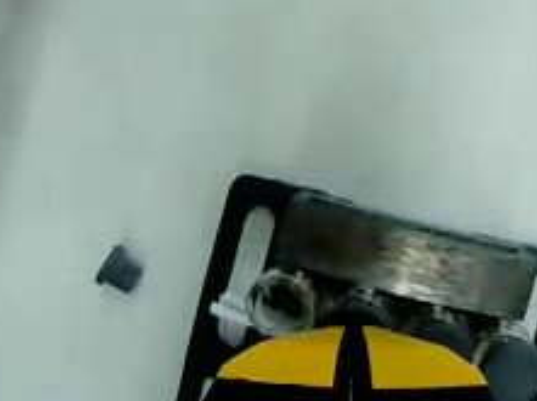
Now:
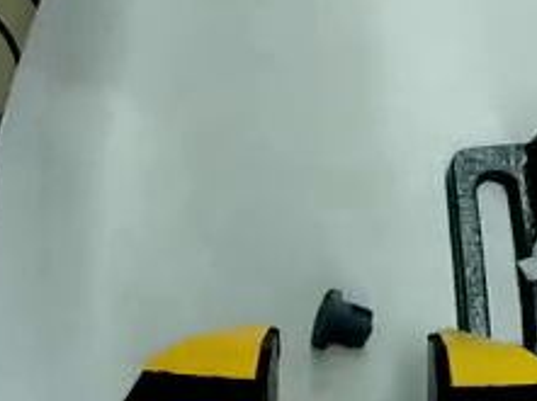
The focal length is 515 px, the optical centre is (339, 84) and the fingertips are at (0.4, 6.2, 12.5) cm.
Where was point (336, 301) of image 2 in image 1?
[120, 255]
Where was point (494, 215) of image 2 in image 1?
[253, 236]
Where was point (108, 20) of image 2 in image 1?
out of view
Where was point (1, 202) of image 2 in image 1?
out of view
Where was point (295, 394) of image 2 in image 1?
[87, 306]
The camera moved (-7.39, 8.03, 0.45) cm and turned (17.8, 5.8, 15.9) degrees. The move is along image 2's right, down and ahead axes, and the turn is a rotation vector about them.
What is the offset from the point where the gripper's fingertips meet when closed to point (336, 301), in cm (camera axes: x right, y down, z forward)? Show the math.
Same point in image 1: (120, 255)
Lens distortion: too large to triangulate
Estimated depth ≈ 13.6 cm
Right of the camera ≈ -0.1 cm
Down from the camera ≈ 6.1 cm
From the fingertips = (right, down, depth) − fingertips = (-0.1, 6.1, 13.6) − (0.4, 6.2, 12.5) = (-0.5, -0.1, 1.1) cm
Between the fingers? maybe
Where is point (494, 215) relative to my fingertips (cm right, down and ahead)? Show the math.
Same point in image 1: (253, 236)
Lens distortion: significant, but it mostly cancels in the depth
With the camera's turn undone = (253, 236) rotated by (-17.8, -5.8, -15.9) degrees = (258, 469)
Disparity in y = 469 − 215 = 254 px
Pixels from centre = 469 − 84 = 385 px
Depth = (focal length × move down − pixels from centre × move ahead) ÷ disparity = (515 × 8.03 − 385 × 0.45) ÷ 254 = (4135.45 − 173.25) ÷ 254 = 3962.2 ÷ 254 = 15.6 cm
Right of the camera ≈ 4.9 cm
Down from the camera ≈ 4.2 cm
From the fingertips = (right, down, depth) − fingertips = (4.9, 4.2, 15.6) − (0.4, 6.2, 12.5) = (4.5, -2.0, 3.1) cm
Between the fingers? no
